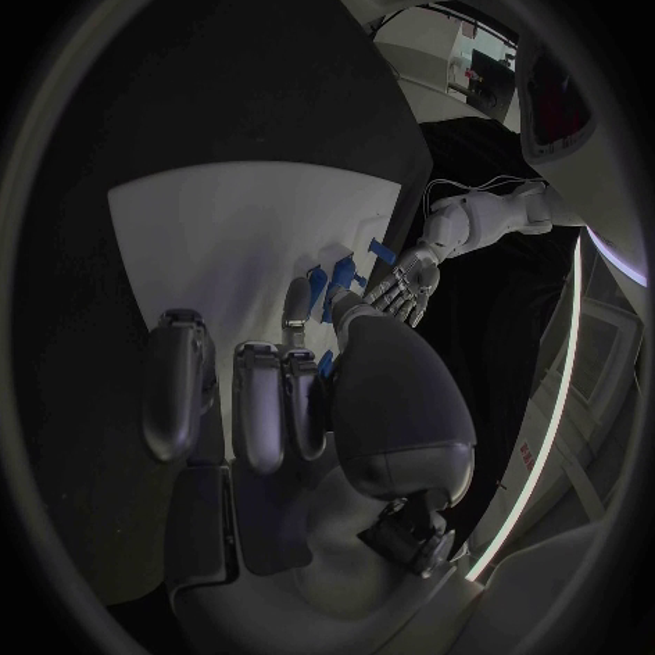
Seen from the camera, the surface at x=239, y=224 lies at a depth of 86 mm.
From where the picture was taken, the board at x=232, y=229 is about 84 mm away.
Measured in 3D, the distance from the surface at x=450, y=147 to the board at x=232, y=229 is 1454 mm.
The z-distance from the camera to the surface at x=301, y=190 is 113 mm.
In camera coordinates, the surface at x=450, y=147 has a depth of 851 mm.
